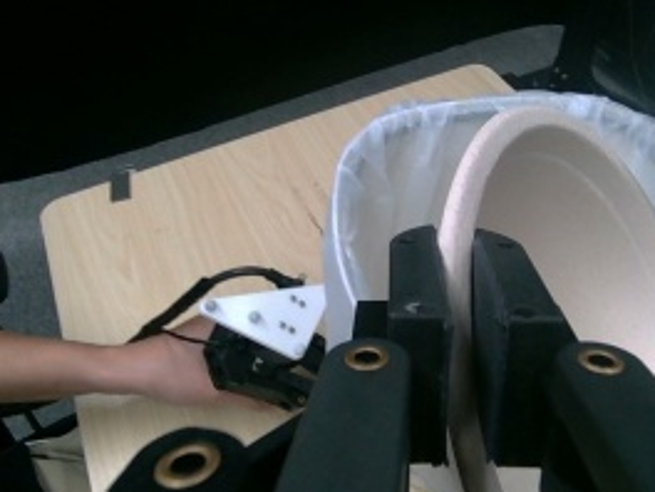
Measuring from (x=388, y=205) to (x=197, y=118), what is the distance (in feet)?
3.979

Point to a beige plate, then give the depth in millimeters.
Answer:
(601, 257), 187 millimeters

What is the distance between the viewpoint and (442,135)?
0.329 metres

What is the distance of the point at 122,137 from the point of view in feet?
4.647

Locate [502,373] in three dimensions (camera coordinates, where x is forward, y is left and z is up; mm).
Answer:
(74, -25, -18)

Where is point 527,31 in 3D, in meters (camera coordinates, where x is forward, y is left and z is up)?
(1.846, -0.718, 0.774)

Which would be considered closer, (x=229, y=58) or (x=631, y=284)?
(x=631, y=284)

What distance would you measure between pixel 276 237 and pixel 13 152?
1.031 metres

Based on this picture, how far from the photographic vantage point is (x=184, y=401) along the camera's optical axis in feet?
1.366

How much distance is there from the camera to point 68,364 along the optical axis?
41.5cm

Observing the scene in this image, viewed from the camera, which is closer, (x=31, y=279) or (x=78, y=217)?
(x=78, y=217)

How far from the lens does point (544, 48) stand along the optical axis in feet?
5.954

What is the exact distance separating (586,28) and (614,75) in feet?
0.600

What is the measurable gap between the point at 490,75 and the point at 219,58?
824 mm

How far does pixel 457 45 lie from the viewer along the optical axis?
178.4 centimetres

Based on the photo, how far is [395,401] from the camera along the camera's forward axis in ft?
0.204

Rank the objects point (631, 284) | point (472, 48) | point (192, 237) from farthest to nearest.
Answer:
1. point (472, 48)
2. point (192, 237)
3. point (631, 284)

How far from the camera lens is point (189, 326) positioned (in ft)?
1.404
